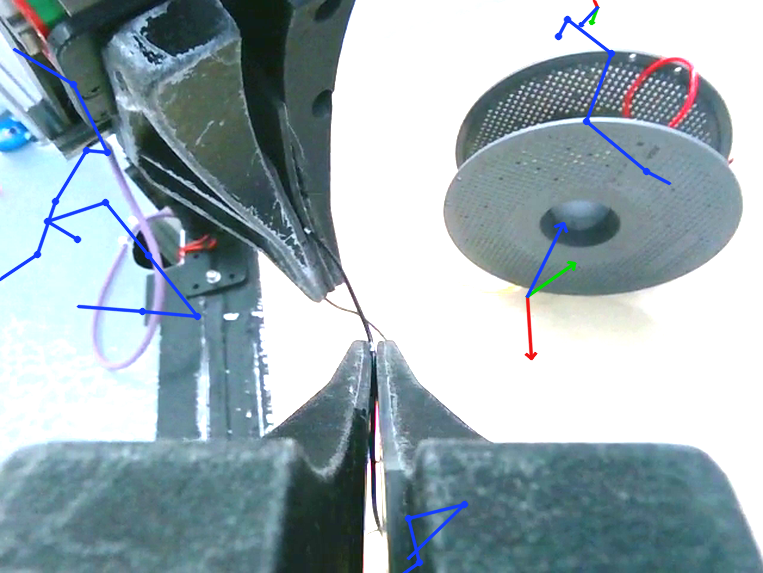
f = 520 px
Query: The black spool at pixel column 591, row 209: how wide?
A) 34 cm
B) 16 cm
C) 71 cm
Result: B) 16 cm
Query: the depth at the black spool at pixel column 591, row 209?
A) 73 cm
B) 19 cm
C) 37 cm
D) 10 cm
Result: C) 37 cm
